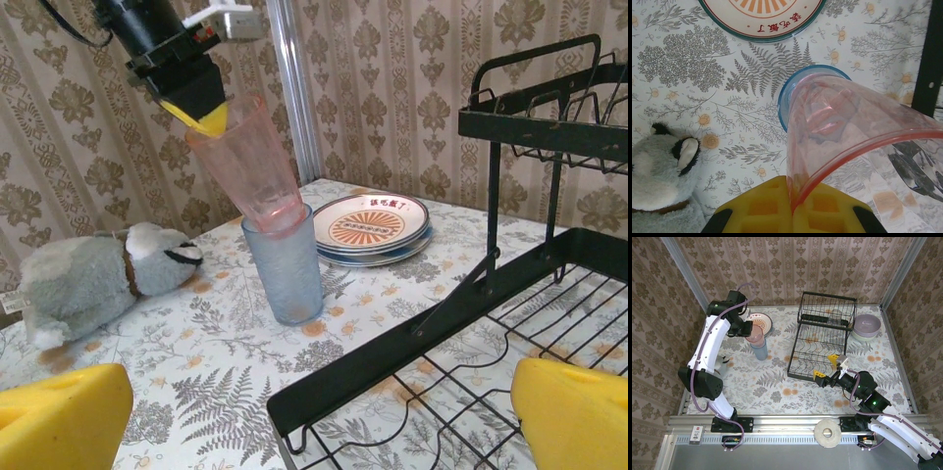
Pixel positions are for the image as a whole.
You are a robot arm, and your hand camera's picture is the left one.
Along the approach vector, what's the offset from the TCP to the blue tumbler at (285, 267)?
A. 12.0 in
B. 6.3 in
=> A
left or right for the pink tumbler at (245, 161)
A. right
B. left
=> B
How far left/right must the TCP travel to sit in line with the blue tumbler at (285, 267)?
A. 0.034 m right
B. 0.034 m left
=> B
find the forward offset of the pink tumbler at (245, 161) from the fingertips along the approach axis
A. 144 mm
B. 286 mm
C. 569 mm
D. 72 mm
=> B
